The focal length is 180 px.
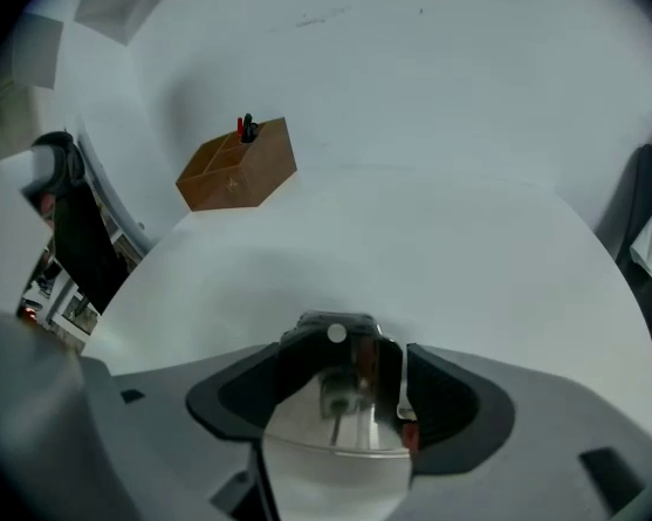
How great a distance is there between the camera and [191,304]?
0.184m

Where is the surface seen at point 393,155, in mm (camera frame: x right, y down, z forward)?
(128, -204, 296)

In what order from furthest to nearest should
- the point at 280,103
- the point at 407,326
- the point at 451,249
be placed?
1. the point at 280,103
2. the point at 451,249
3. the point at 407,326

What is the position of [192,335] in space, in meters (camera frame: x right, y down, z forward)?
(-0.144, 0.079, 0.159)

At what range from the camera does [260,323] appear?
0.157 metres

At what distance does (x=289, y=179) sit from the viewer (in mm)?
335

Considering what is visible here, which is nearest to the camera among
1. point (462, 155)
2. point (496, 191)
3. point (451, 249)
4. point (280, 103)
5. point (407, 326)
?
point (407, 326)

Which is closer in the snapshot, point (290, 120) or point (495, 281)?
point (495, 281)

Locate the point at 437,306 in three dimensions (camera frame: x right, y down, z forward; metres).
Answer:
(0.096, 0.040, 0.135)

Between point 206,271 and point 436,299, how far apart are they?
267 millimetres

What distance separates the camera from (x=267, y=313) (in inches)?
6.41

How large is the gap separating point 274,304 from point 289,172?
0.957 ft

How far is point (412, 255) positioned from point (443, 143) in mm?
252

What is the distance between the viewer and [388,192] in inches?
9.95

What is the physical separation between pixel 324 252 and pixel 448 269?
13.3 centimetres

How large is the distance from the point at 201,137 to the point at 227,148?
195mm

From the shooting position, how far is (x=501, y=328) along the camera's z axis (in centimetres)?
10.6

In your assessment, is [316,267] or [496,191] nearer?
[316,267]

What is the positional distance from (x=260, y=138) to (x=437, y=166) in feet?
1.067

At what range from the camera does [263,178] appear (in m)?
0.283

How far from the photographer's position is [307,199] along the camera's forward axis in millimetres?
275

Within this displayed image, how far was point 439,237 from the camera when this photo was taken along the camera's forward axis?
0.181m
